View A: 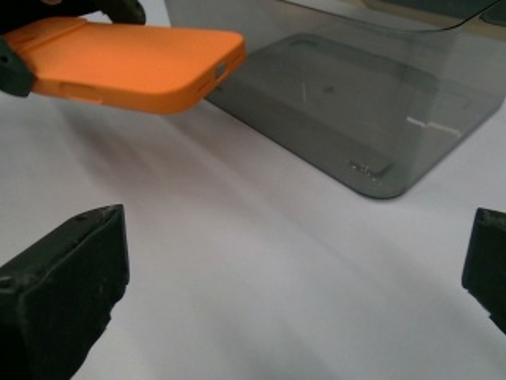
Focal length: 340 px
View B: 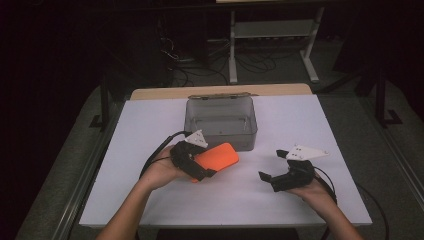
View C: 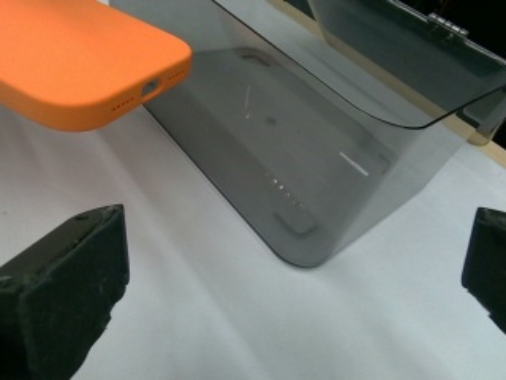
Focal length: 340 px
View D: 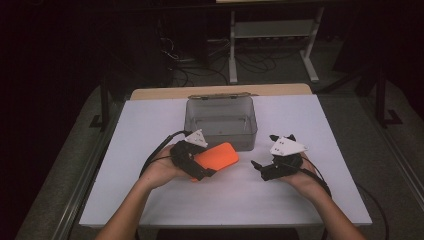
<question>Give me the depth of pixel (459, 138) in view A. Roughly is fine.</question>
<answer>9 in</answer>
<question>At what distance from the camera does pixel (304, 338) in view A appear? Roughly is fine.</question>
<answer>6 in</answer>
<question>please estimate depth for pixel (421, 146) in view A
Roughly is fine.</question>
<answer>7 in</answer>
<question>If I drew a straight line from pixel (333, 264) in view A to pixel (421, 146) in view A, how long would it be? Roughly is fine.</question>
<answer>3 in</answer>
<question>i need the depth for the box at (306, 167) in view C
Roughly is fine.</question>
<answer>6 in</answer>
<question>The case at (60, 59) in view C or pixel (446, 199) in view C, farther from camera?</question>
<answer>Pixel (446, 199) in view C</answer>
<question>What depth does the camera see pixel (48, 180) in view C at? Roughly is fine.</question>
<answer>7 in</answer>
